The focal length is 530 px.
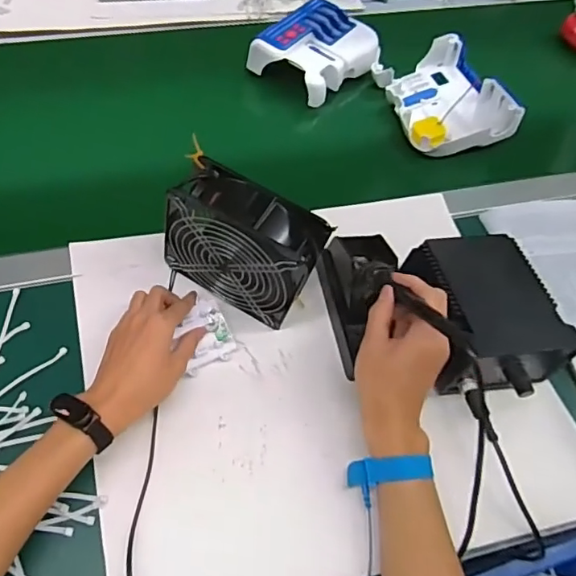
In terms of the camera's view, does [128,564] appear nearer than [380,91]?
Yes

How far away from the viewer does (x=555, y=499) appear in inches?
22.53

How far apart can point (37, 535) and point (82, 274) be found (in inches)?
10.10

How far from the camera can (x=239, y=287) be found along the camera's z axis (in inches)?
21.69

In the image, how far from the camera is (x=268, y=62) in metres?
0.76

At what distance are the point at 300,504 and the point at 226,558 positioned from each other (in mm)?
80

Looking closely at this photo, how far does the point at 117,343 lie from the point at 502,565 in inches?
20.41

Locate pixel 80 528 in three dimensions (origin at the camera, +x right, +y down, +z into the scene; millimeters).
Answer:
(-183, 206, 455)

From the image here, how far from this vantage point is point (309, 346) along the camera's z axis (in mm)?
592

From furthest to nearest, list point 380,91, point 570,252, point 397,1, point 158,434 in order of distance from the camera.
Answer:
point 397,1
point 380,91
point 570,252
point 158,434

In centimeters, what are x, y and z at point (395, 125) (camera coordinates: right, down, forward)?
(14.8, -24.0, 80.3)

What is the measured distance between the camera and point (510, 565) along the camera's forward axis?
2.281ft

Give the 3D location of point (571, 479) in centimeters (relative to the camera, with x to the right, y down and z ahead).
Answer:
(25.8, 17.7, 58.5)

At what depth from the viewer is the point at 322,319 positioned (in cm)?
61.0

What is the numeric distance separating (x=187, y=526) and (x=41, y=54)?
719 mm

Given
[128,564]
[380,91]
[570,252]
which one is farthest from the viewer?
[380,91]

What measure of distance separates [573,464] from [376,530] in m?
0.22

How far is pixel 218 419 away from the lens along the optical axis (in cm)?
53.4

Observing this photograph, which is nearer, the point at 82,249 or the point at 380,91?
the point at 82,249

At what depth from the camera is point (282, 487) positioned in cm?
51.7

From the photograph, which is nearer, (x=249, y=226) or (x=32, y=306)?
(x=249, y=226)

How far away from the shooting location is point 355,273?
58.0 centimetres

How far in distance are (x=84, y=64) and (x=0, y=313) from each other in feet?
1.58
